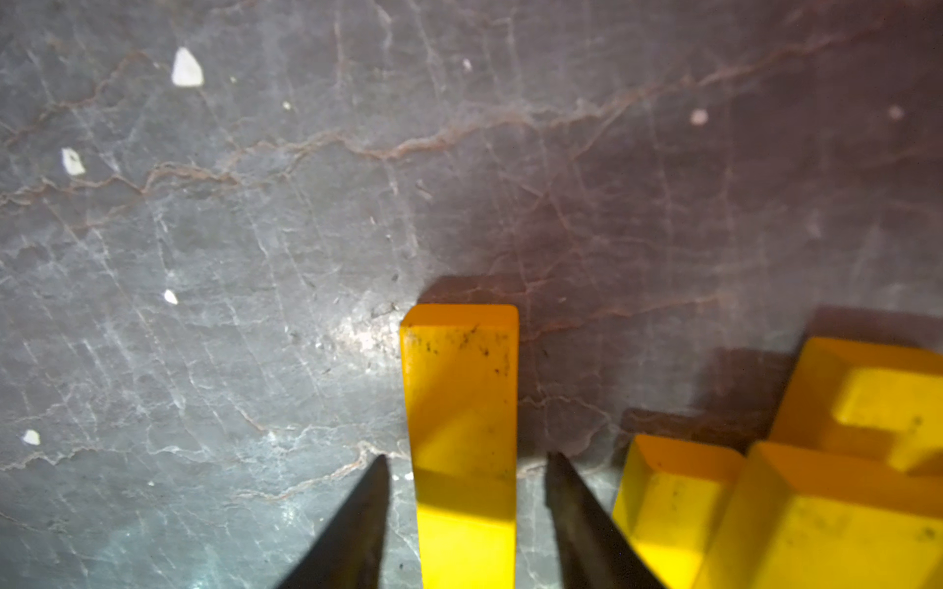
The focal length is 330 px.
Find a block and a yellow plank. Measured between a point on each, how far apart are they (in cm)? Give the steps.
Block: pixel (457, 340), depth ≈ 7.8 cm
Yellow plank: pixel (830, 520), depth ≈ 6.6 cm
Offset across the image ≈ 8.2 cm
Depth offset = 7.8 − 6.6 = 1.2 cm
Total distance = √(offset across the image² + depth offset²) = √(8.2² + 1.2²) = 8.3 cm
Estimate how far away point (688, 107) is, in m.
0.075
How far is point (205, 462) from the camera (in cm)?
12.4
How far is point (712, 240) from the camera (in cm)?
8.2
